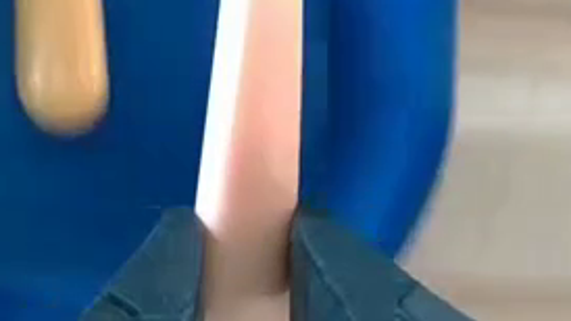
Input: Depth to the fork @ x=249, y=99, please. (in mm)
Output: I'd estimate 92 millimeters.
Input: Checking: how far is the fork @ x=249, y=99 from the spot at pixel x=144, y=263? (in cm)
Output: Estimated: 2.6 centimeters.
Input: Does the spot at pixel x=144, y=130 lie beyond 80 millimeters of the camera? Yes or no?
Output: yes
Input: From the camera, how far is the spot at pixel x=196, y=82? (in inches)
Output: Roughly 6.1 inches.
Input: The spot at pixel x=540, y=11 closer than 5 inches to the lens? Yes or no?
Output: no
